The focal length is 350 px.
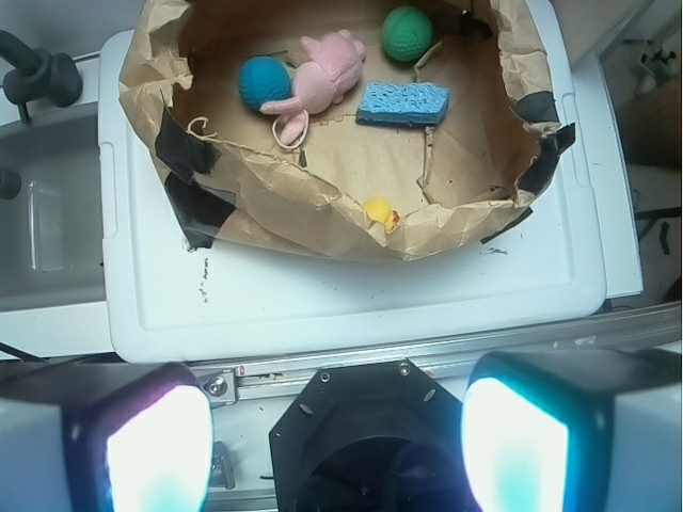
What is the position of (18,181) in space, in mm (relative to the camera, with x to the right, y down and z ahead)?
(-304, -79, 324)

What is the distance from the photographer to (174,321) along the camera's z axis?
0.288 meters

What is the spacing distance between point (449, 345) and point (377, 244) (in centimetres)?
15.2

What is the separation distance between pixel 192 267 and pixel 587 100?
368mm

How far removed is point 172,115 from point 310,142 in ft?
0.464

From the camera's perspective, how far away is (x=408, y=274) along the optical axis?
0.927ft

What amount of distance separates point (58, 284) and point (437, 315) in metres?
0.337

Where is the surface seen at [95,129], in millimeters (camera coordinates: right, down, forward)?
(-213, -123, 314)

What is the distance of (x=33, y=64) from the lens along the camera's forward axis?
273 millimetres

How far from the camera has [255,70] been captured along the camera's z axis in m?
0.253

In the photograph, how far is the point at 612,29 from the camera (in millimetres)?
227

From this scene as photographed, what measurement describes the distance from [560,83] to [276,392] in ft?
1.158

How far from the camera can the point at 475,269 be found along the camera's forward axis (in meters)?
0.281

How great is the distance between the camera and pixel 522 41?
0.183 m

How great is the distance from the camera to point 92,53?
0.314m

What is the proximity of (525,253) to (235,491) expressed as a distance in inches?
12.13

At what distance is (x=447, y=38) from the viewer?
28.1cm

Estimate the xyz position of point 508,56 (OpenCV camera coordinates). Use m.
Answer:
(0.103, -0.115, 0.188)
